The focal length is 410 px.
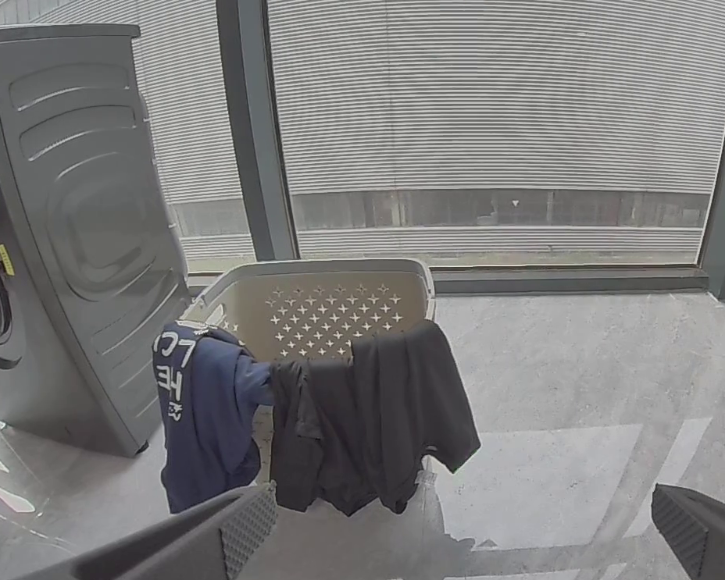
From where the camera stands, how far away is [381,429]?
1.667 feet

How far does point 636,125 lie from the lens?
989mm

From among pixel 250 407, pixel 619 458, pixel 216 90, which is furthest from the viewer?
pixel 216 90

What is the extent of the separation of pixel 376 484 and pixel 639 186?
117.7 cm

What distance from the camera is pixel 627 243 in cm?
117.6

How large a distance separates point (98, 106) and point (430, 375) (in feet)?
2.587

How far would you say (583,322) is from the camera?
3.439ft

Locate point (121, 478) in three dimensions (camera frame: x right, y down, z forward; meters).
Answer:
(-0.526, 0.391, 0.784)

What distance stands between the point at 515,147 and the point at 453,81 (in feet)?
0.875

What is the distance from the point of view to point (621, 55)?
0.905 metres

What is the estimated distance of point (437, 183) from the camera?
121.1cm

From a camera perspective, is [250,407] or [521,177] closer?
[250,407]

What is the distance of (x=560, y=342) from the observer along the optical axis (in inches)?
38.83

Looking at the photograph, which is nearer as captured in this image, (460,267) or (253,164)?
(253,164)

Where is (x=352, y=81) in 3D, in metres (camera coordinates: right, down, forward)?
(-0.046, -0.600, 1.109)

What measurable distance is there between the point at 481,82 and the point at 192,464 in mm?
1123

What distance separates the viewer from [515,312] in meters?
1.142

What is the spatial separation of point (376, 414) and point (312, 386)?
0.296 ft

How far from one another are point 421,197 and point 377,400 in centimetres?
87.3

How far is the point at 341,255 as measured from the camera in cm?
139.1

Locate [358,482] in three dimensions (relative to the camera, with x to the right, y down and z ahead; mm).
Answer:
(-14, 286, 580)

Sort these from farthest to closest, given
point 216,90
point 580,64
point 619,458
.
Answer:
point 216,90 → point 580,64 → point 619,458

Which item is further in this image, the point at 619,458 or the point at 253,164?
the point at 253,164
